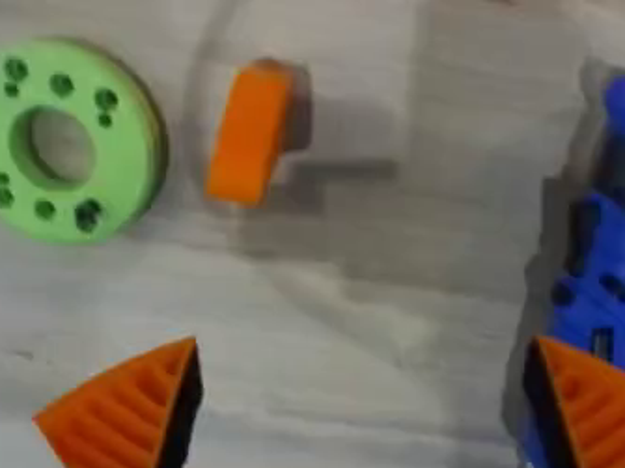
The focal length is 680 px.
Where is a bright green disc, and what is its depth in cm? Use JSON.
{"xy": [40, 75], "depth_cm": 29.0}
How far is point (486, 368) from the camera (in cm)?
37.6
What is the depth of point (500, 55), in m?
0.31
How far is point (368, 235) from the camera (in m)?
0.34
